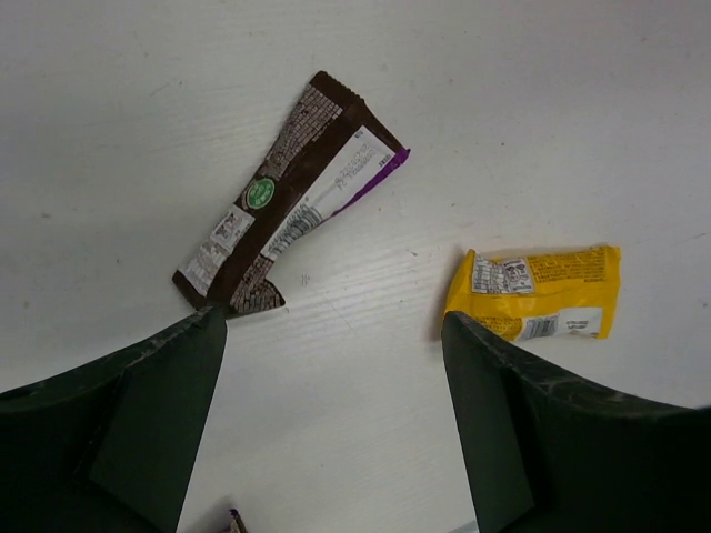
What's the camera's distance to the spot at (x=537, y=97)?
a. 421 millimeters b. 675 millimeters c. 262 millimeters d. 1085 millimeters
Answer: c
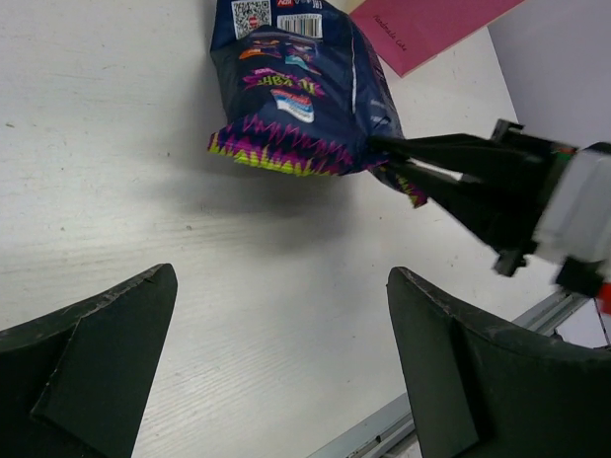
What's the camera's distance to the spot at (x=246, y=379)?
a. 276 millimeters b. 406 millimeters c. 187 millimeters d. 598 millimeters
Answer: a
